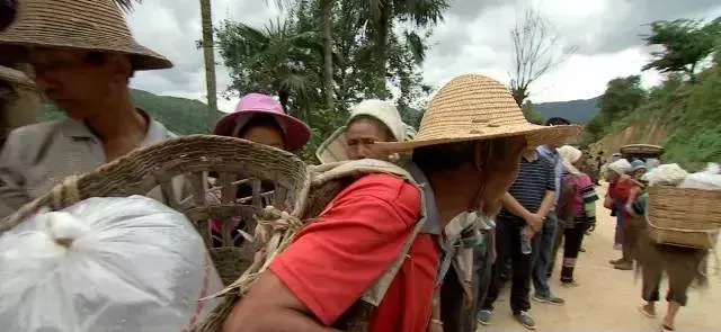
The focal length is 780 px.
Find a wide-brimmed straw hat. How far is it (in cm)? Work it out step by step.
Position in the image: (478, 117)
Edges: (379, 144), (579, 128)
Span in the image = √((579 − 379)² + (144 − 128)²) = 201 px
Real span ≈ 47.4 cm
Depth = focal length × real span / span in the image = 780 × 47.4 / 201 = 183.9 cm
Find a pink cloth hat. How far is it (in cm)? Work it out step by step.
Position in the image: (267, 107)
Edges: (222, 117), (310, 131)
Span in the image = √((310 − 222)² + (131 − 117)²) = 89 px
Real span ≈ 28.8 cm
Depth = focal length × real span / span in the image = 780 × 28.8 / 89 = 252.4 cm
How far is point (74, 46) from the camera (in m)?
1.768
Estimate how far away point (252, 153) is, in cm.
175.1
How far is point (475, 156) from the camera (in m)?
1.792
